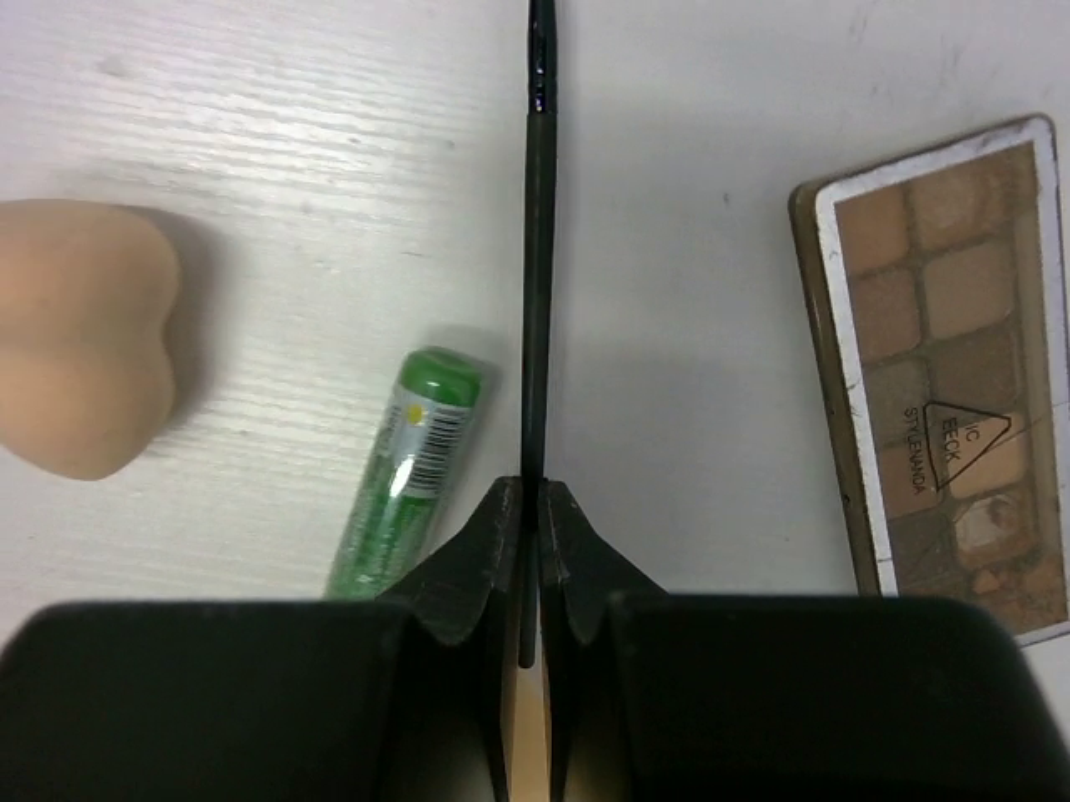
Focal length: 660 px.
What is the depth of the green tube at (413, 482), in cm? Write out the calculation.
Real size ~ 1.7 cm
Edge pixels: (366, 466), (443, 492)
Size in pixels = sqrt((443 - 366)**2 + (492 - 466)**2) = 81 px
Distance = focal length * real size / size in pixels = 660 * 1.7 / 81 = 13.9 cm
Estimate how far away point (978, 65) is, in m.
0.134
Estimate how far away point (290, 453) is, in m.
0.152
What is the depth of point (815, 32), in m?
0.131
